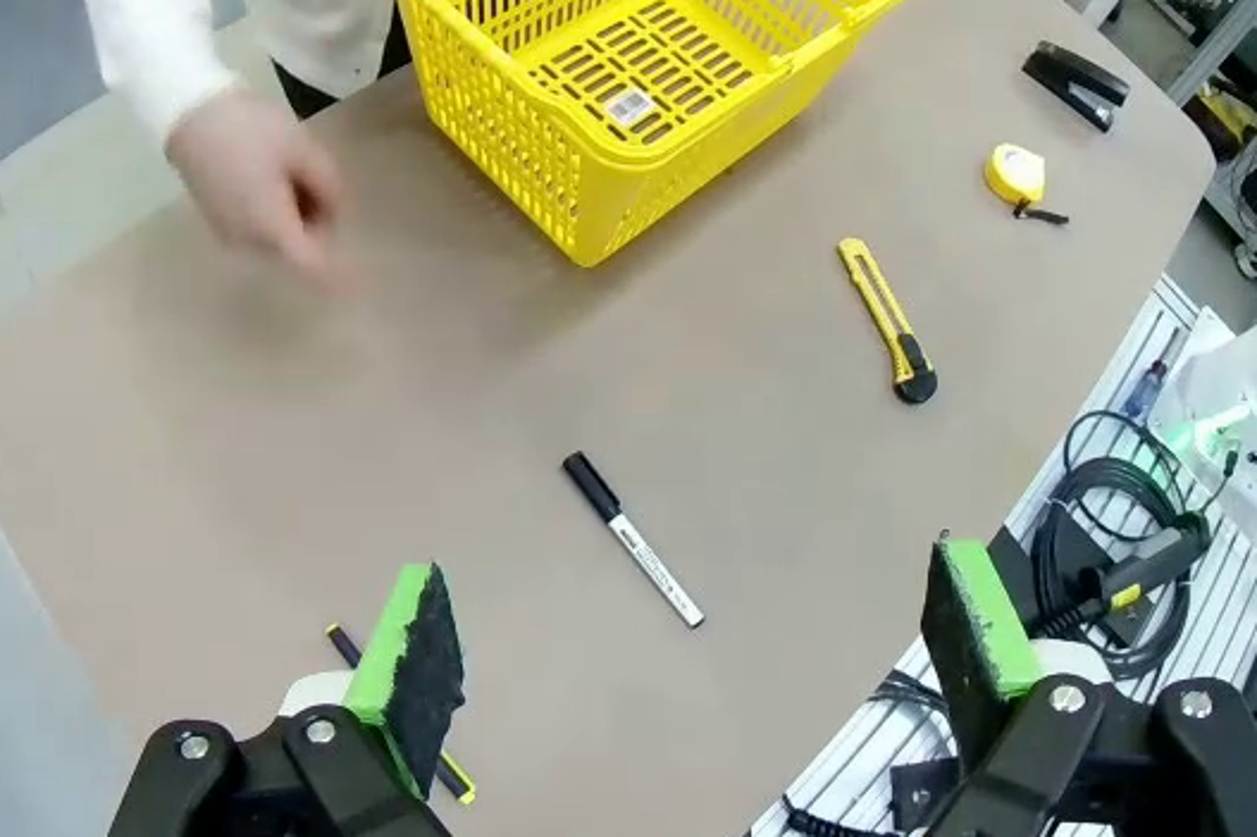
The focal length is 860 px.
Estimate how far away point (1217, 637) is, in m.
0.75
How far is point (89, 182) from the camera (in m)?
1.50
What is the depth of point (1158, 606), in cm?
75.3
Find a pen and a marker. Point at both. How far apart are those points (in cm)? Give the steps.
Pen: at (335, 630), depth ≈ 47.0 cm
Marker: at (578, 463), depth ≈ 55.3 cm
Offset in the image plane ≈ 17.1 cm
Depth offset = 55.3 − 47.0 = 8.3 cm
Distance = √(offset in the image plane² + depth offset²) = √(17.1² + 8.3²) = 19.0 cm
